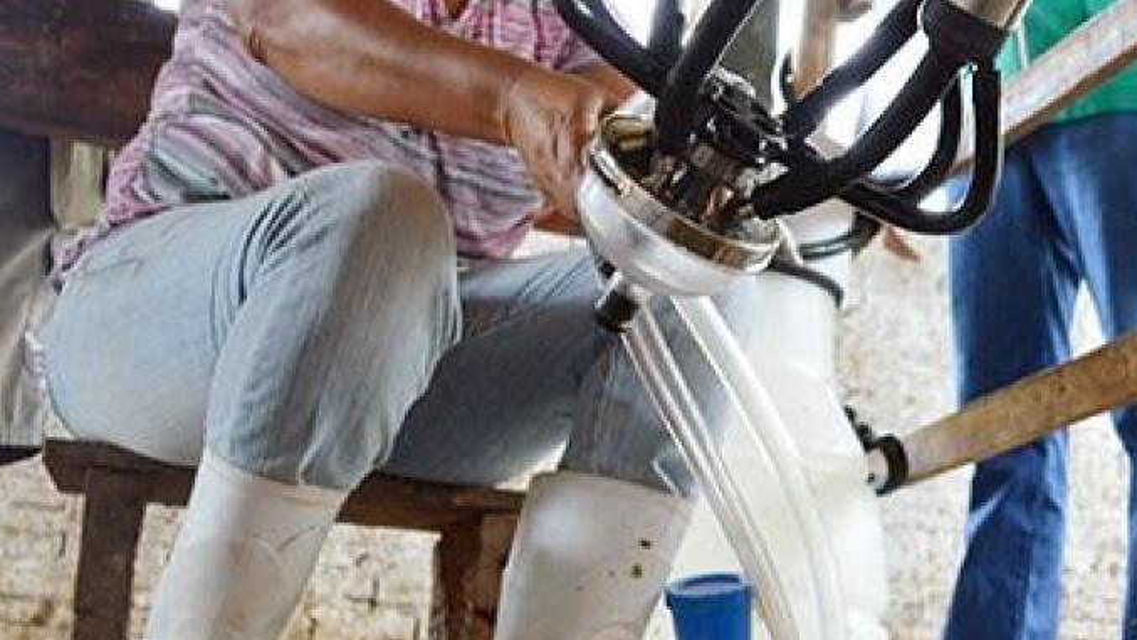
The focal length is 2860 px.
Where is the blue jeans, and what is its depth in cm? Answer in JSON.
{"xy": [350, 345], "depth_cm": 252.3}
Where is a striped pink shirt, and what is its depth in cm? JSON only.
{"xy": [298, 133], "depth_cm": 285.3}
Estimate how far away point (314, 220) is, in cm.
257.1
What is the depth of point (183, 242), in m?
2.69
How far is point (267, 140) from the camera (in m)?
2.84
